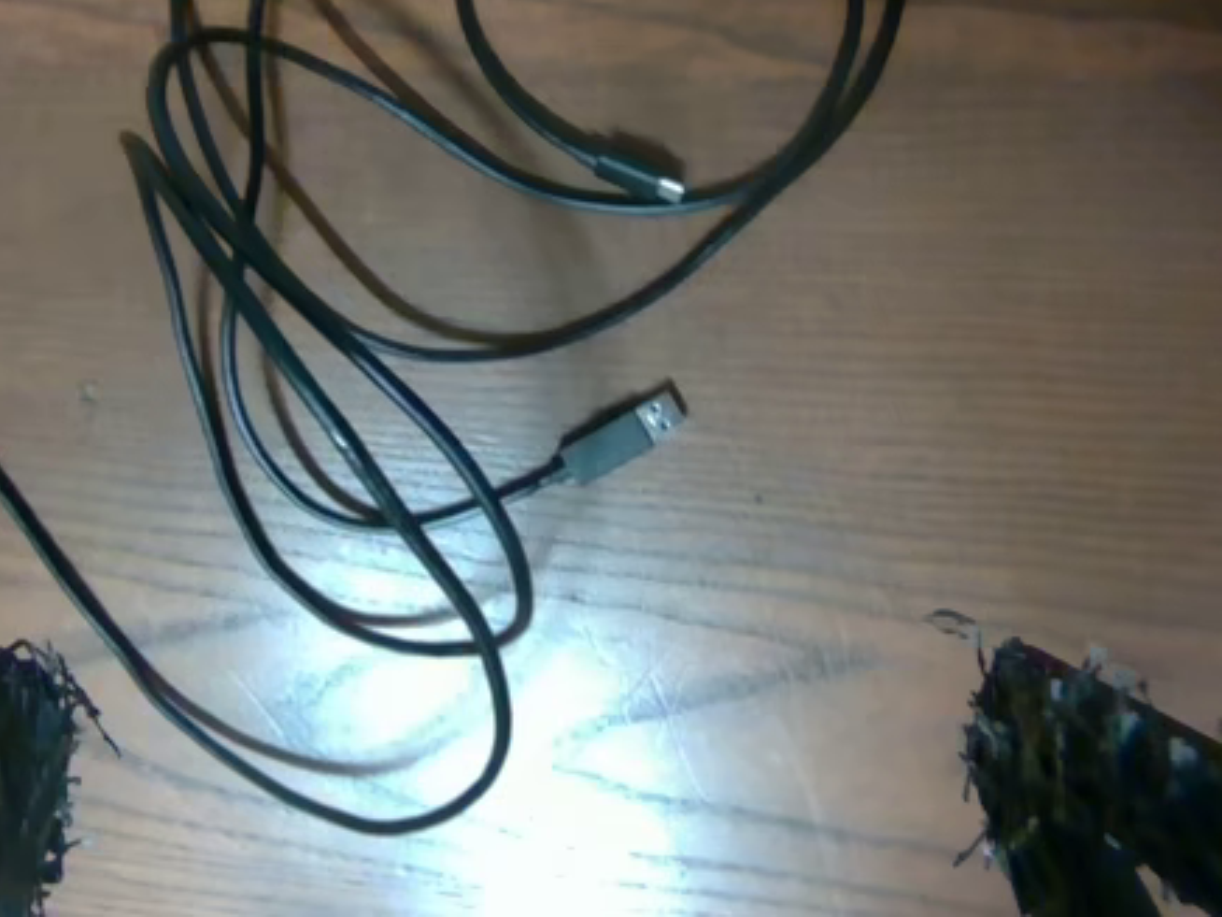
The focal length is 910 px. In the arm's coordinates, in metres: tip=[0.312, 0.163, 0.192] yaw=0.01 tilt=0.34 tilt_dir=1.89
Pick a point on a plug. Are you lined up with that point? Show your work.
Plug: at (626, 433)
Where the gripper would land: (569, 454)
Error right in the picture ~ 0.017 m
Error up in the picture ~ 0.008 m
Picture right, in the arm's axes = (cos(yaw), sin(yaw)) = (cos(0.01), sin(0.01)) = (1.000, 0.010)
Picture up, in the arm's axes = (-sin(yaw), cos(yaw)) = (-0.010, 1.000)
Move = error right * picture right + error up * picture up = 0.017 * (1.000, 0.010) + 0.008 * (-0.010, 1.000) = (0.017, 0.008) m
New position = tip + move = (0.312, 0.163) + (0.017, 0.008) = (0.329, 0.171) m
Distance to move = sqrt(0.017**2 + 0.008**2) = 0.019 m
Lined up (within 0.02 m)? 0.019 < 0.02, so yes
